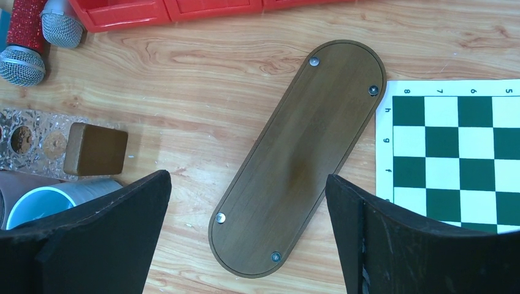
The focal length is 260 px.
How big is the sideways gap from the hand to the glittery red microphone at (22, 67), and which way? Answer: Left: 12.3 in.
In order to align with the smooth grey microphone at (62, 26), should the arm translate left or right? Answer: Left.
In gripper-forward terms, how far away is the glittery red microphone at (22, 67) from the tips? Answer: 8.8 in.
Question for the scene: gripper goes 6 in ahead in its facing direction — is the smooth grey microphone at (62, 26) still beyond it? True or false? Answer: True.
